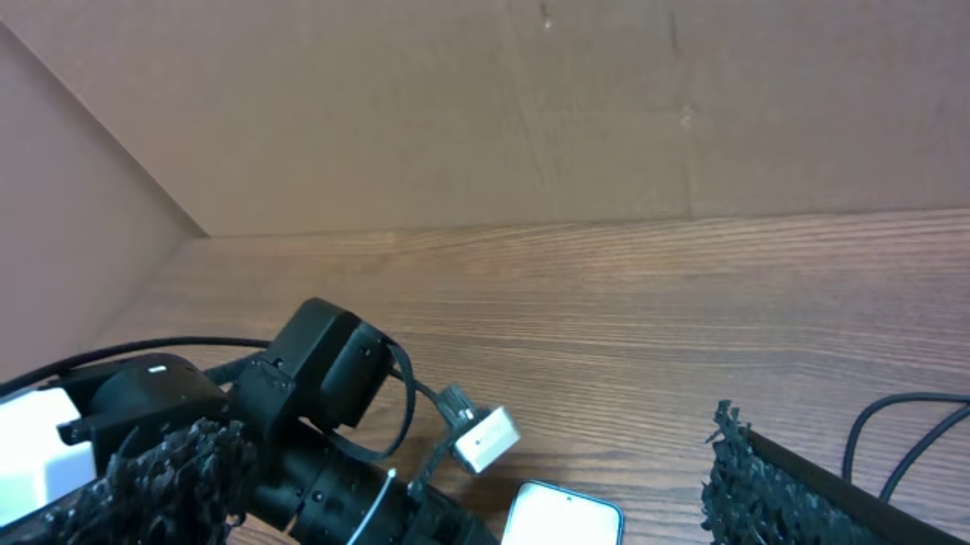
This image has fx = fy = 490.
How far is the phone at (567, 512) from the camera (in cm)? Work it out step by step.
True size: about 8.1 cm
Opposite edges: (510, 512), (620, 512)
Size in the image = 620 - 510 = 110 px
Depth = focal length * true size / size in the image = 490 * 8.1 / 110 = 36.1 cm
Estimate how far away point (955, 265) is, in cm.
37.5
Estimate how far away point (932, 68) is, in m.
0.35
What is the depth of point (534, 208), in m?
0.57
